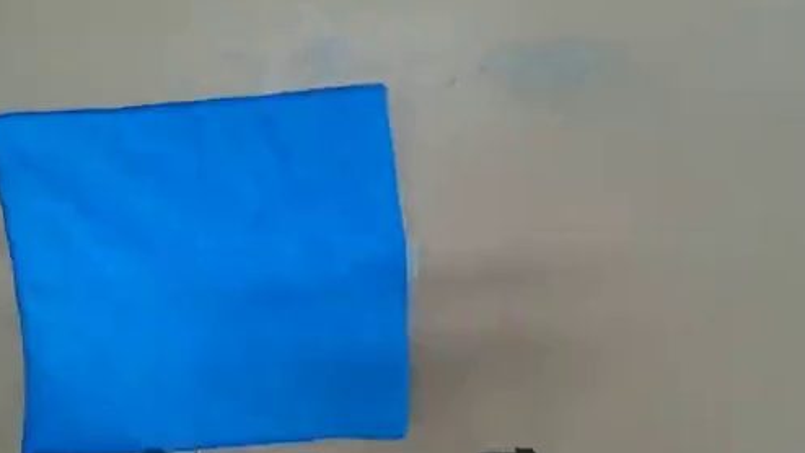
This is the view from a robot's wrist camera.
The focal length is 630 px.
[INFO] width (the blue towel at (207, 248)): 38 cm.
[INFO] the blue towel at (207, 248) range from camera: 61 cm.
